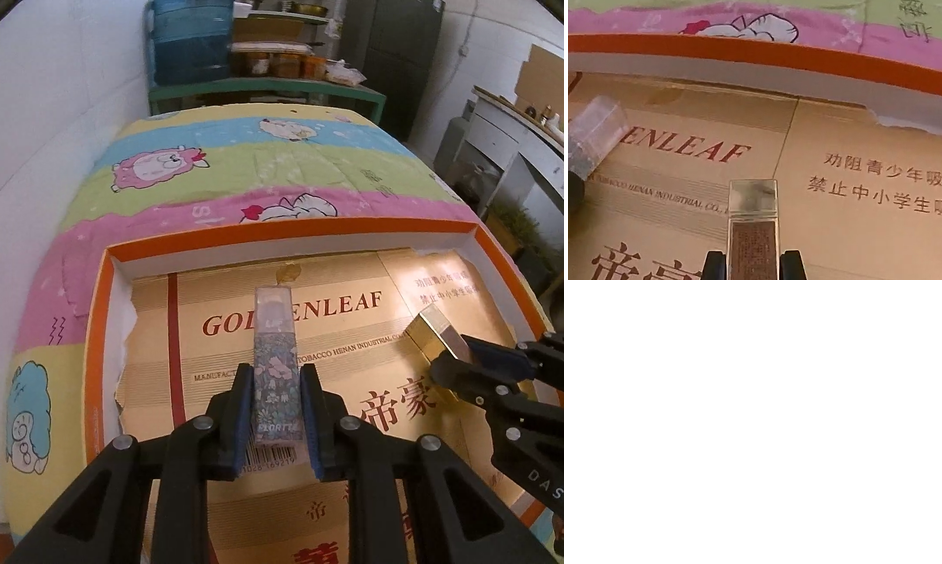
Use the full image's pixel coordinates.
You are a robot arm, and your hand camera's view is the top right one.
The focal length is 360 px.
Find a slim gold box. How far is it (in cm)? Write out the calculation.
Location: (753, 260)
Endpoints: (727, 260), (778, 260)
Apparent size = 778 - 727 = 51 px
True size ≈ 1.7 cm
Distance = focal length × true size / apparent size = 360 × 1.7 / 51 = 12.0 cm
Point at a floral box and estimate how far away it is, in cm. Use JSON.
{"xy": [583, 135], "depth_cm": 15.4}
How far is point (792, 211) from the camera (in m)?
0.143
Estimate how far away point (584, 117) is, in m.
0.161
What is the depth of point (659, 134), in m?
0.174
